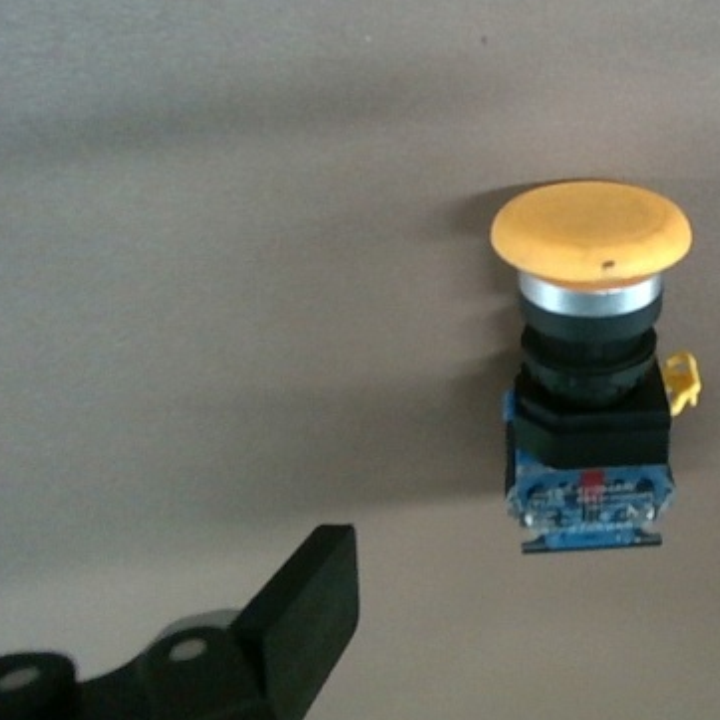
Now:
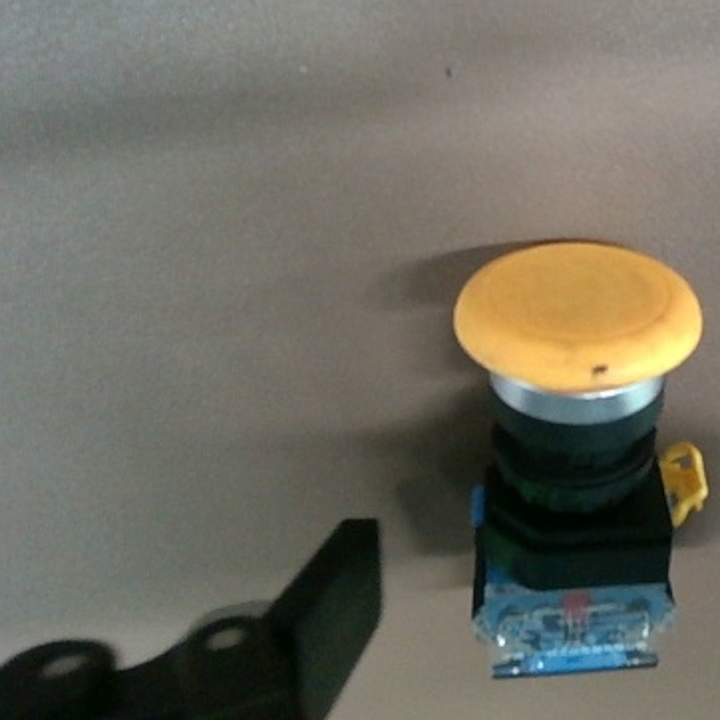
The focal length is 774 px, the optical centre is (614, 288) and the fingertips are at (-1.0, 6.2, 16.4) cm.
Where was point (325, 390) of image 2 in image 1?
[380, 315]
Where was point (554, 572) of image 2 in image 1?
[573, 452]
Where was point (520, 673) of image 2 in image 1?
[545, 548]
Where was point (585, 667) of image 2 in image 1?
[600, 544]
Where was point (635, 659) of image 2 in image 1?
[642, 537]
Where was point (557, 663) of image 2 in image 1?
[577, 539]
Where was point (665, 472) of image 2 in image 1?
[664, 372]
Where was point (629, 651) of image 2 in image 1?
[637, 529]
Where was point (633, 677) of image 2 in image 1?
[641, 553]
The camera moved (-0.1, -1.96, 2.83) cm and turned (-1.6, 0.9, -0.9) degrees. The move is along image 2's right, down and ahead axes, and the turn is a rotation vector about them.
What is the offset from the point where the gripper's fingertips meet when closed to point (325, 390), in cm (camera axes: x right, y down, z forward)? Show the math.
Same point in image 1: (380, 315)
Lens distortion: small
With the camera's turn undone = (380, 315) rotated by (1.6, -0.9, 0.9) degrees = (367, 290)
Shift in y = 290 − 390 = -100 px
Pixels from centre = 290 − 288 = 2 px
Depth = (focal length × move down − pixels from centre × move ahead) / shift = (774 × (-1.96) − 2 × 2.83) / (-100) = (-1517.04 − 5.66) / (-100) = -1522.7 / (-100) = 15.2 cm
Right of the camera = (x − centre x) × depth / focal length = (325 − 614) × 15.2 / 774 = -5.7 cm
Down from the camera = (y − centre y) × depth / focal length = (390 − 288) × 15.2 / 774 = 2.0 cm
Offset = (right, down, depth) − fingertips = (-5.7, 2.0, 15.2) − (-1.0, 6.2, 16.4) = (-4.7, -4.2, -1.2) cm
Between the fingers? no
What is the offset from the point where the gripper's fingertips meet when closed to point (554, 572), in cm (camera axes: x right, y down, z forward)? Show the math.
Same point in image 1: (573, 452)
Lens distortion: small
With the camera's turn undone = (573, 452) rotated by (1.6, -0.9, 0.9) degrees = (559, 429)
Shift in y = 429 − 572 = -143 px
Pixels from centre = 429 − 288 = 141 px
Depth = (focal length × move down − pixels from centre × move ahead) / shift = (774 × (-1.96) − 141 × 2.83) / (-143) = (-1517.04 − 399.03) / (-143) = -1916.07 / (-143) = 13.4 cm
Right of the camera = (x − centre x) × depth / focal length = (554 − 614) × 13.4 / 774 = -1.0 cm
Down from the camera = (y − centre y) × depth / focal length = (572 − 288) × 13.4 / 774 = 4.9 cm
Offset = (right, down, depth) − fingertips = (-1.0, 4.9, 13.4) − (-1.0, 6.2, 16.4) = (0.0, -1.3, -3.0) cm
Between the fingers? maybe
